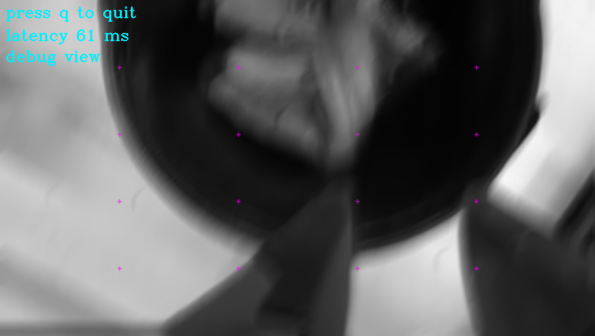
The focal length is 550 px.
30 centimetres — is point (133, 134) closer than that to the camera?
Yes
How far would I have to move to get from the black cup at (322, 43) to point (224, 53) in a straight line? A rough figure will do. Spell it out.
Five centimetres
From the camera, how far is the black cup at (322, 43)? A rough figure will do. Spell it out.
Twenty-four centimetres
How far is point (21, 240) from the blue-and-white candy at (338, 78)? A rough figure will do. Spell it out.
Nineteen centimetres
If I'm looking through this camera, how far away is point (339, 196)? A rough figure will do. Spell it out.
Ten centimetres
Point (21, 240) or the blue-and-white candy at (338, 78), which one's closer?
The blue-and-white candy at (338, 78)
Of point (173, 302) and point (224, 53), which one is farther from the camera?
Point (173, 302)
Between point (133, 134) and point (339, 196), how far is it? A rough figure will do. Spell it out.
Eleven centimetres
